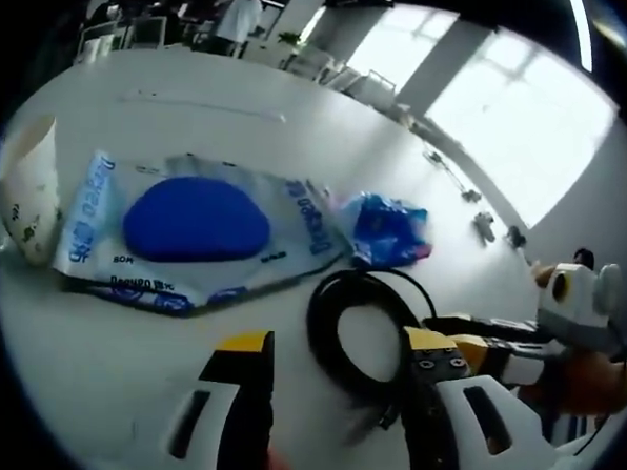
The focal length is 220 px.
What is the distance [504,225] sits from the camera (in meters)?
1.09

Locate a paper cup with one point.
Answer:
(24, 204)

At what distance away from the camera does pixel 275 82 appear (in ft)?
1.75

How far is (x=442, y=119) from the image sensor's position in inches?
77.78

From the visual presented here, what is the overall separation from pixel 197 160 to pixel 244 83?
0.39 metres

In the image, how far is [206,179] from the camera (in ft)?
0.55

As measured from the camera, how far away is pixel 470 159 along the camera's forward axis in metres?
1.70

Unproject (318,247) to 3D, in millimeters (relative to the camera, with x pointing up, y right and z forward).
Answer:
(-10, 4, 172)

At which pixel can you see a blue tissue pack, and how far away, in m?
[387,230], 0.243 m

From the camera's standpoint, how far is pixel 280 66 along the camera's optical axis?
7.900 feet

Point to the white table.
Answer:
(129, 367)

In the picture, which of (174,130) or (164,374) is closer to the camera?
(164,374)

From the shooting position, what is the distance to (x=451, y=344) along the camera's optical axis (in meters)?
0.08

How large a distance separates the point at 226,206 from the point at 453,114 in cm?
267.4

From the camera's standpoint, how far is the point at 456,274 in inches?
11.19

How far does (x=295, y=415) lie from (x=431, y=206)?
1.455ft

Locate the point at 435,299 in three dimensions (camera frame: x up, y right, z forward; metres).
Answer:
(-0.074, 0.139, 0.223)

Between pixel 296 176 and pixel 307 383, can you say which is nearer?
pixel 307 383

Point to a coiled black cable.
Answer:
(352, 325)

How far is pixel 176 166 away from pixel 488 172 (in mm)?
2373

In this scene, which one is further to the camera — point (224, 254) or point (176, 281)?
point (224, 254)
